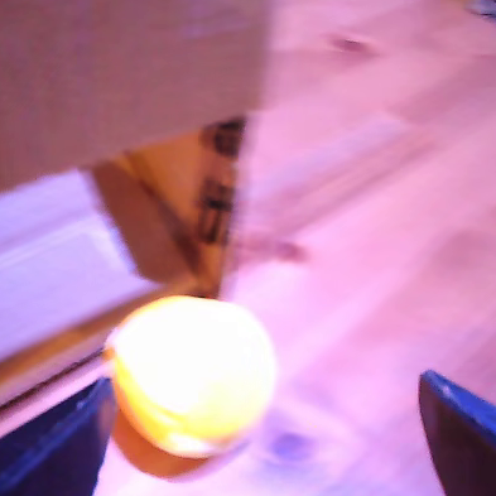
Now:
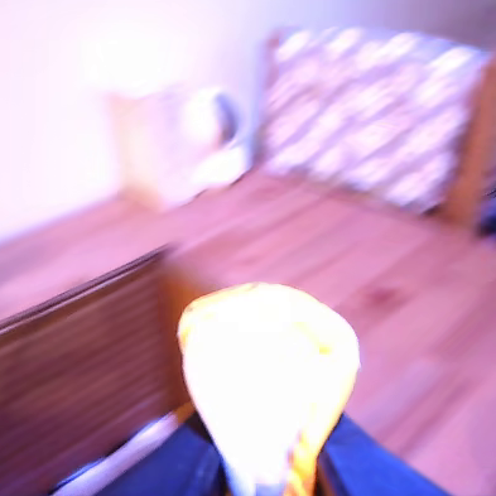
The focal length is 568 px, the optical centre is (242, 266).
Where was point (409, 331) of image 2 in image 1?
[375, 86]
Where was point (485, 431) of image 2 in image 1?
[441, 193]
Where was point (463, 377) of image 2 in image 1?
[428, 139]
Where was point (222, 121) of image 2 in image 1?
out of view
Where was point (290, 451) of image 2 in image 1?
moved
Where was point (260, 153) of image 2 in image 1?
out of view
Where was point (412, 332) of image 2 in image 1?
[378, 87]
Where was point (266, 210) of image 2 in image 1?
out of view
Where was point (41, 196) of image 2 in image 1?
out of view
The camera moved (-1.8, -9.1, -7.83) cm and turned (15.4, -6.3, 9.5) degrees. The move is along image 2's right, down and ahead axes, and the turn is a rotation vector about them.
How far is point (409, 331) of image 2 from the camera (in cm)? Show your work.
Match in image 1: (375, 86)
Lens distortion: small
Without the rotation = (375, 86) rotated by (-15.4, 6.3, -9.5) degrees = (415, 217)
Shift in y = 217 - 331 = -114 px
Pixels from centre = 217 - 266 = -49 px
Depth = (focal length * move down - pixels from centre * move ahead) / shift = (568 * (-9.1) - (-49) * (-7.83)) / (-114) = (-5168.8 - 383.67) / (-114) = -5552.47 / (-114) = 48.7 cm
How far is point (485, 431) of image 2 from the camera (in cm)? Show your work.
Match in image 1: (441, 193)
Lens distortion: small
Without the rotation = (441, 193) rotated by (-15.4, 6.3, -9.5) degrees = (510, 308)
Shift in y = 308 - 431 = -123 px
Pixels from centre = 308 - 266 = 42 px
Depth = (focal length * move down - pixels from centre * move ahead) / shift = (568 * (-9.1) - 42 * (-7.83)) / (-123) = (-5168.8 - (-328.86)) / (-123) = -4839.94 / (-123) = 39.3 cm
